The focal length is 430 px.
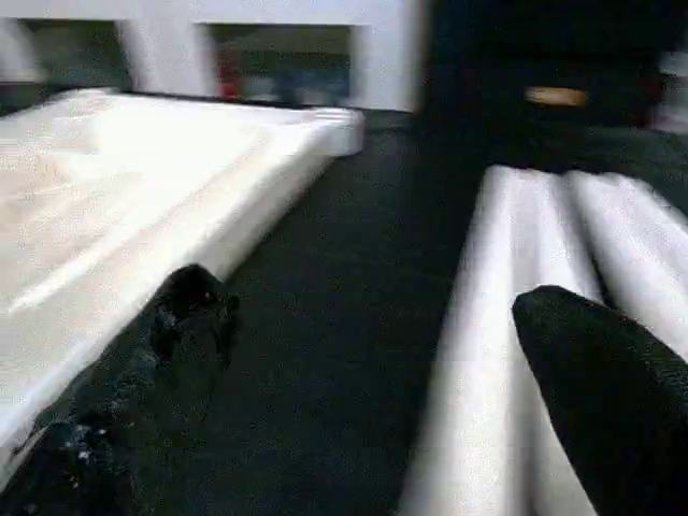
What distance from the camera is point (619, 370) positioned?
0.063 m

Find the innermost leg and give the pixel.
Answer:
[484, 324]

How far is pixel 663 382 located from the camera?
0.190ft
